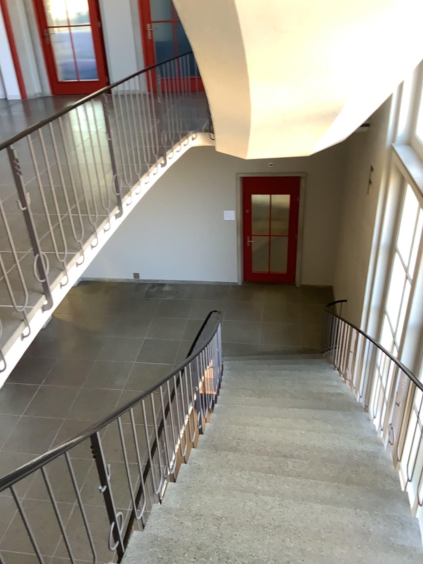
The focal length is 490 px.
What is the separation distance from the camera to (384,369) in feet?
14.3

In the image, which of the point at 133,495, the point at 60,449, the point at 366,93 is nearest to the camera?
the point at 60,449

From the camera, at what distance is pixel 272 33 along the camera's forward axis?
2688 mm

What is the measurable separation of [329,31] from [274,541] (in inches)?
111

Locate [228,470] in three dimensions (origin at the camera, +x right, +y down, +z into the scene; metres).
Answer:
(0.12, 1.39, 3.62)

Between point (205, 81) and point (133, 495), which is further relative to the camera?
point (205, 81)

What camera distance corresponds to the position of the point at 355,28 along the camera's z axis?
264cm

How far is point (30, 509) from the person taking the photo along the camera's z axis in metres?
1.71

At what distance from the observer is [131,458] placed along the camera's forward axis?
8.64 feet

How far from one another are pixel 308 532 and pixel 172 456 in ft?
3.75

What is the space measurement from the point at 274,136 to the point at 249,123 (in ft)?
1.76

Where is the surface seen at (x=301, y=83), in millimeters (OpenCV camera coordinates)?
(629, -1377, 3397)

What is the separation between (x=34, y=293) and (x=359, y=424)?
135 inches

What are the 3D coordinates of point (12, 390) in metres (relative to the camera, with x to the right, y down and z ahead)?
(-1.07, 0.58, 2.62)

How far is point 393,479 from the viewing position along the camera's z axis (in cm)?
361

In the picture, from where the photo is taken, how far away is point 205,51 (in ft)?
10.3

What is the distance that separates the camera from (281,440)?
4.25 meters

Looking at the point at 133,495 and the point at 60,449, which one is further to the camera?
the point at 133,495

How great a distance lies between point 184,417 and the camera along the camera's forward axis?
378cm

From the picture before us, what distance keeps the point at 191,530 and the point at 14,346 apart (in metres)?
1.43

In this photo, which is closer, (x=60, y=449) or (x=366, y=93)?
(x=60, y=449)

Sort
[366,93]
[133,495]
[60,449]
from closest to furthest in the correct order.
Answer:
[60,449], [133,495], [366,93]

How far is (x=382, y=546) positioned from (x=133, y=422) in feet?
5.14
